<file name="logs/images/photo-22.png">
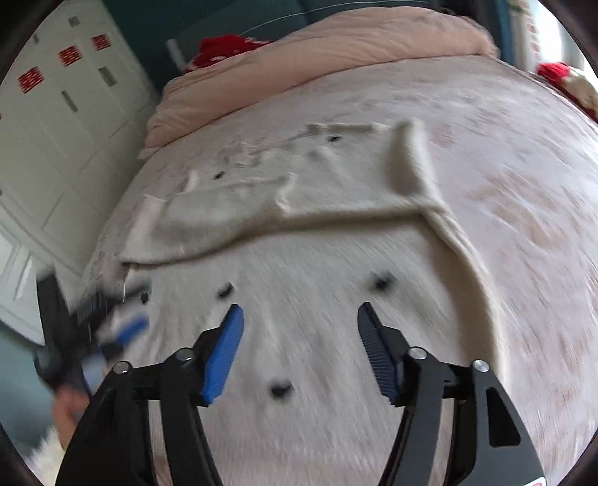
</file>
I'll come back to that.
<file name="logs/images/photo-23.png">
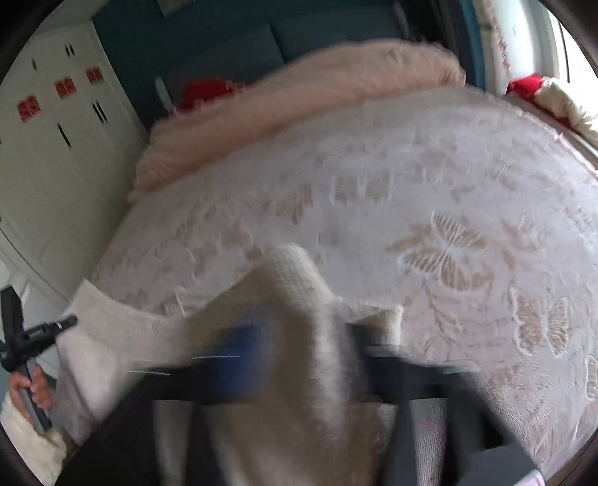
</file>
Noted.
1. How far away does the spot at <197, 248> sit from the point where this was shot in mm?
Close to 429 millimetres.
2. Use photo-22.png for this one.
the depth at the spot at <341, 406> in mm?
Around 144 millimetres.
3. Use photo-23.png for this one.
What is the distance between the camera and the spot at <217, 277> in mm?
Depth: 356 millimetres.
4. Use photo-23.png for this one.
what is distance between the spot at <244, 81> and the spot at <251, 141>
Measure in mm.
roughly 890 millimetres
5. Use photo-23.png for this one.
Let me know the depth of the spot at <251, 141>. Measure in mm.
It's 783 millimetres away.
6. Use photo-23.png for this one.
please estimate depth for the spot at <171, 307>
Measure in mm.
343 millimetres, roughly.
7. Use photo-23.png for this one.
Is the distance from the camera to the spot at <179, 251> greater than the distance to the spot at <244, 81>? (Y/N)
N
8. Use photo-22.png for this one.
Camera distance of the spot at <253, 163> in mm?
Around 383 millimetres.
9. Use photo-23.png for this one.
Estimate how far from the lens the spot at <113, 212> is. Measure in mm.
Approximately 1227 millimetres.
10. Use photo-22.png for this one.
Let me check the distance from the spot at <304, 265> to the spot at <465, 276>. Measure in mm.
~154 millimetres
